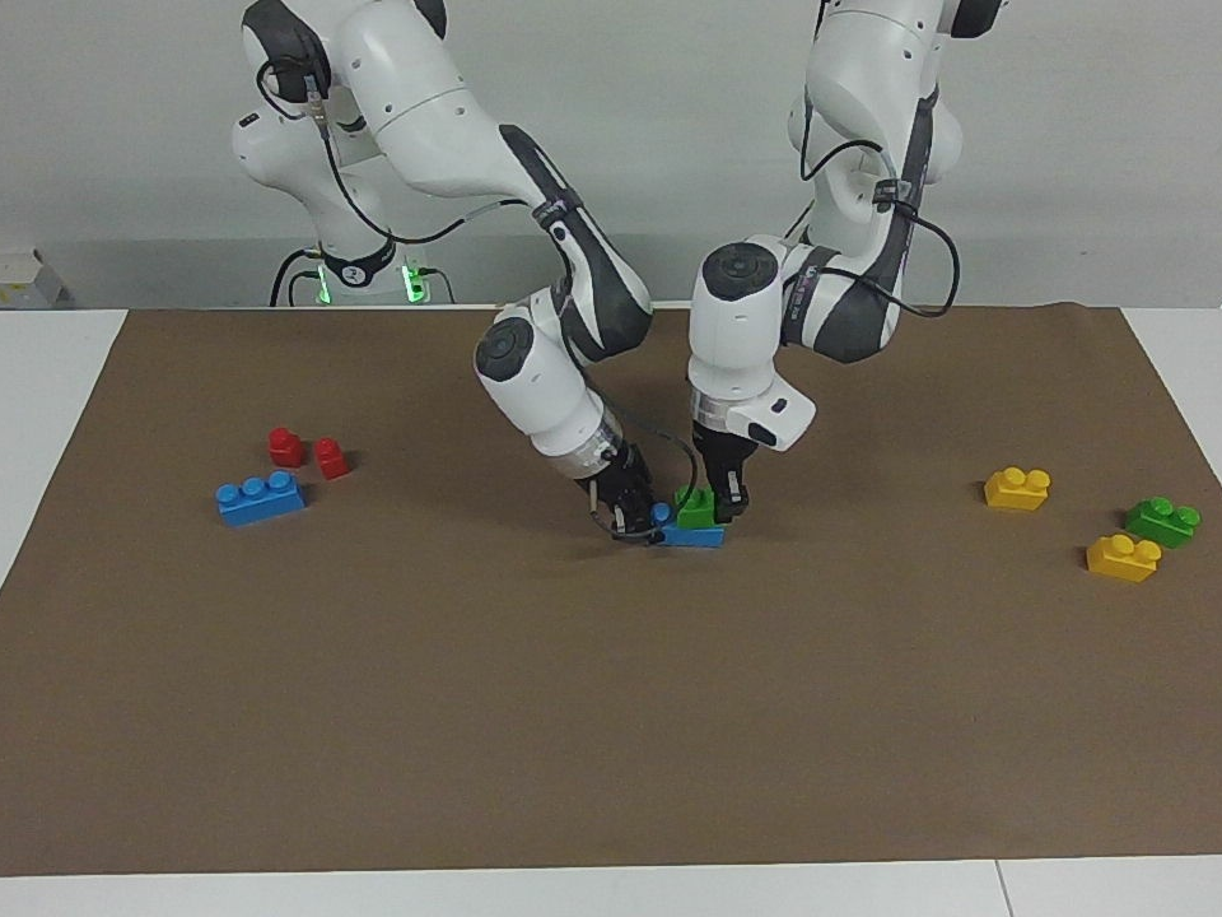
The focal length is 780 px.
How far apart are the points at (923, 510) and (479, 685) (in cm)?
60.8
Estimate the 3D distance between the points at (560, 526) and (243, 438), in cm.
46.1
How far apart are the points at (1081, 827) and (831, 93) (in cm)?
78.8
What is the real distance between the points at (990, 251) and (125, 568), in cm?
200.7
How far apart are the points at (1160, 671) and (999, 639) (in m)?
0.18
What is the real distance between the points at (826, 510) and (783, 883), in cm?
45.2
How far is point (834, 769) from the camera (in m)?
0.84
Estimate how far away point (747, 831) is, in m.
0.80
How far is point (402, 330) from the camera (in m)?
1.21
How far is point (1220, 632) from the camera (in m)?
0.94
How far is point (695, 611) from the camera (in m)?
0.94
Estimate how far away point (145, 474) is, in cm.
104.3
